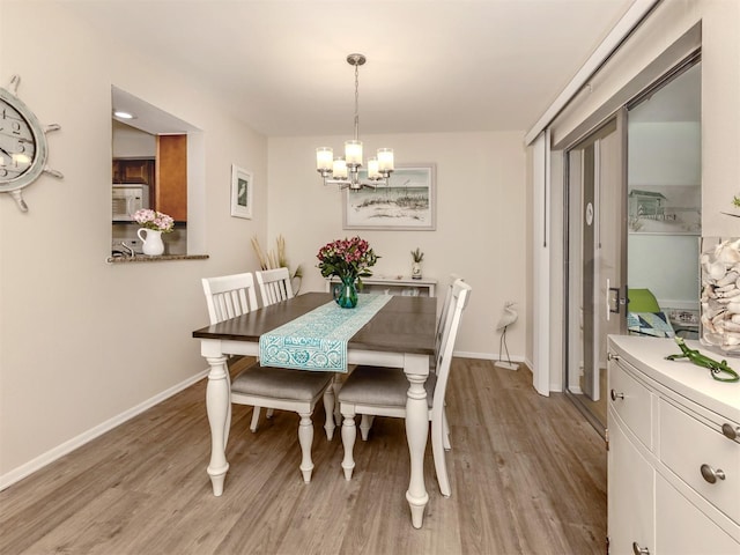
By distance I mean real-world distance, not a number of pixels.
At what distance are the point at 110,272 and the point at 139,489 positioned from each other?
1.31 metres

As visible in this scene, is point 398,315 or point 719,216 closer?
point 719,216

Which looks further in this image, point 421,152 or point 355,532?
point 421,152

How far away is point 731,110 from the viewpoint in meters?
1.25

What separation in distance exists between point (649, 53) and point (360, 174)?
110 inches

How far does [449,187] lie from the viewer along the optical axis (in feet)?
13.3

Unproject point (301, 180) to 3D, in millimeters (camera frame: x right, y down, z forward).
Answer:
(-799, -1122, 4359)

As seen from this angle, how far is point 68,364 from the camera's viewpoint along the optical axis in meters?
2.12

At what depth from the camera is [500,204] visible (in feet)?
13.0

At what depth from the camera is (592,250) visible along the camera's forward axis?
104 inches

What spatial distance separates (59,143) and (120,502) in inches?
72.6

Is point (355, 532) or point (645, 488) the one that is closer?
point (645, 488)

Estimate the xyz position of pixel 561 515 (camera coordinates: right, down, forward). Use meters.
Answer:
(0.83, 1.04, 1.63)

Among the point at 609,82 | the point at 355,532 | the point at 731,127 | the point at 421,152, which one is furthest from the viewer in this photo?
the point at 421,152

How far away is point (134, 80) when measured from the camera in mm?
2484

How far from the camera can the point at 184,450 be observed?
7.02ft

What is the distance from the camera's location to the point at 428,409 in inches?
67.8

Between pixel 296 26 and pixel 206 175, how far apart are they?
1578mm

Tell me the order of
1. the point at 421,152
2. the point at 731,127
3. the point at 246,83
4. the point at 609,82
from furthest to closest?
the point at 421,152, the point at 246,83, the point at 609,82, the point at 731,127

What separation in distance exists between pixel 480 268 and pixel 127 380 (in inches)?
130

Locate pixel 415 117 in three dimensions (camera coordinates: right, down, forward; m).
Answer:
(0.43, -1.52, 3.57)

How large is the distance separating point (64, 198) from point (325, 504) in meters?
2.10

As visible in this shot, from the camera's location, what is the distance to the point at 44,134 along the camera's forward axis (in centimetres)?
192
